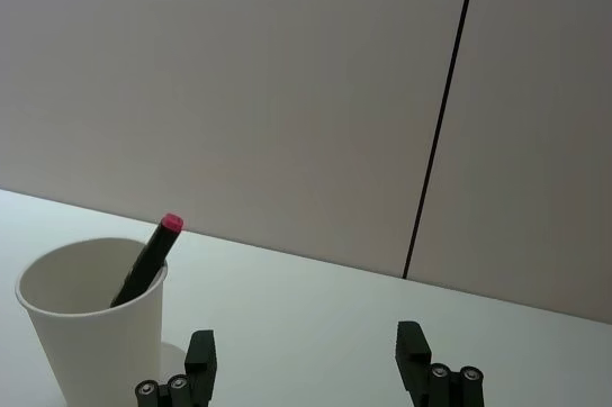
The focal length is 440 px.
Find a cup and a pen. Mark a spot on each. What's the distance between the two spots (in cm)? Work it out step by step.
Cup: at (101, 349), depth ≈ 26.4 cm
Pen: at (152, 259), depth ≈ 28.6 cm
Difference in the image plane ≈ 5.7 cm
Depth difference = 28.6 − 26.4 = 2.2 cm
Total distance = √(difference in the image plane² + depth difference²) = √(5.7² + 2.2²) = 6.1 cm
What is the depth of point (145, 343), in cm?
28.7
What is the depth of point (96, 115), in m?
0.511
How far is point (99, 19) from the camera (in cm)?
45.8
